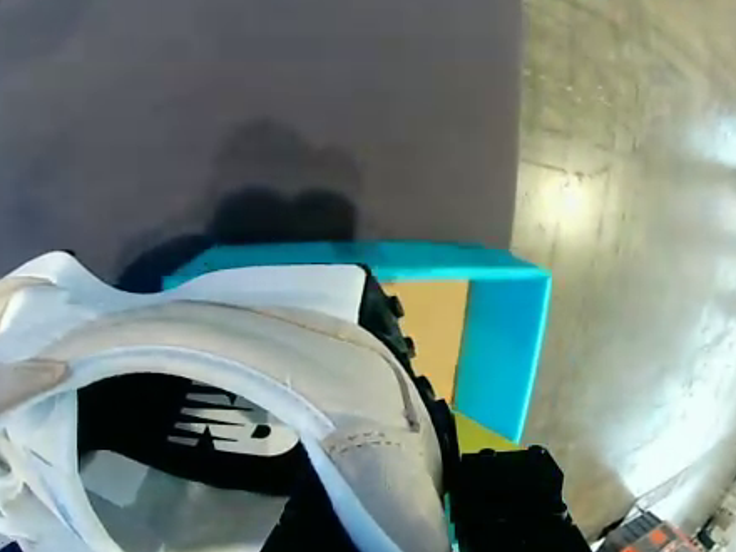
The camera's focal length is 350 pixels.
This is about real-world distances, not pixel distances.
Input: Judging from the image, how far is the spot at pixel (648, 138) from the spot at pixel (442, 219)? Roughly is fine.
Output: 164 cm.
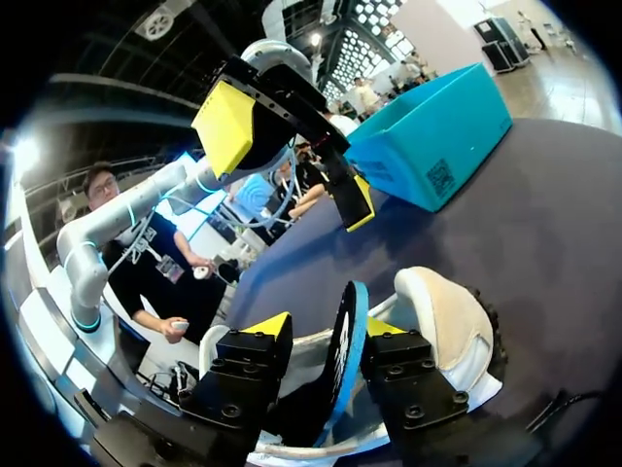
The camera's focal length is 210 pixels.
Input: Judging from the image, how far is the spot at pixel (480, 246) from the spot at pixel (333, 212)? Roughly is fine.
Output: 45 cm.
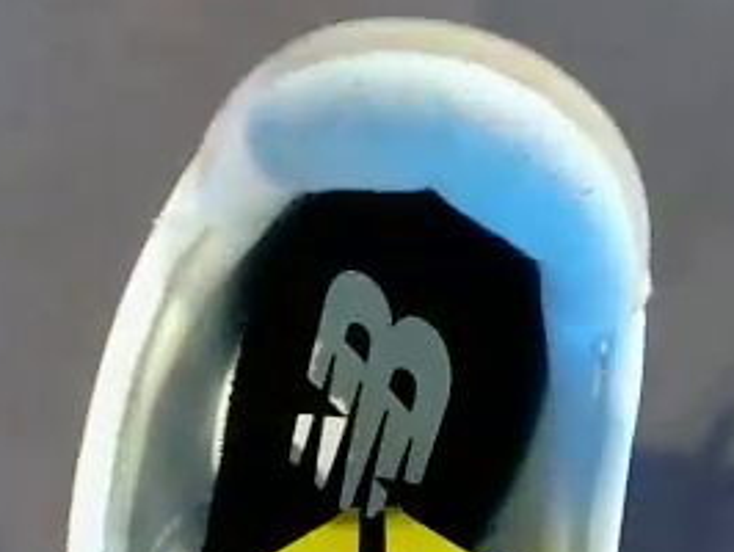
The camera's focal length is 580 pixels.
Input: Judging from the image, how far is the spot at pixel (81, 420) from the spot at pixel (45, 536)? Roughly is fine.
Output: 5 cm.
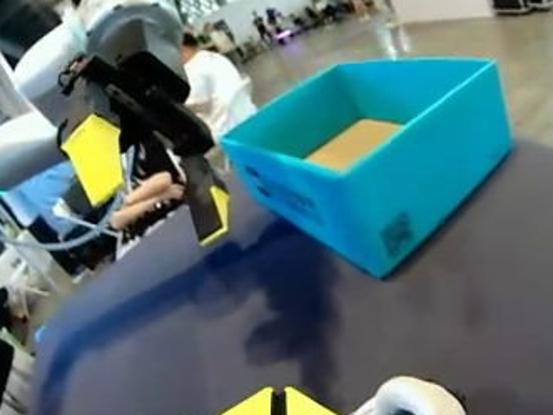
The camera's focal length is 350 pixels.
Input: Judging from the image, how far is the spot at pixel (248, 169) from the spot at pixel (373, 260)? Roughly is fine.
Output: 27 cm.
